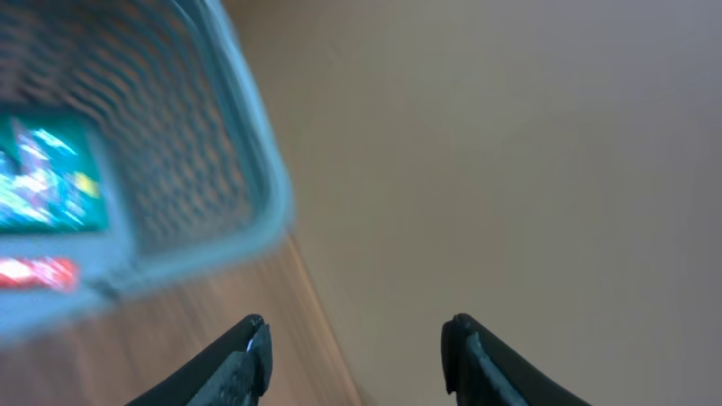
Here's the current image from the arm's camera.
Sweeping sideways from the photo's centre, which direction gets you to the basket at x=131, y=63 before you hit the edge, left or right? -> Left
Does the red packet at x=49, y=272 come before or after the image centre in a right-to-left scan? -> After
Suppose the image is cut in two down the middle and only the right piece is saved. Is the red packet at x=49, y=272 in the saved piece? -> No
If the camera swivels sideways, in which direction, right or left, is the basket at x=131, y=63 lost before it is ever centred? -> Right
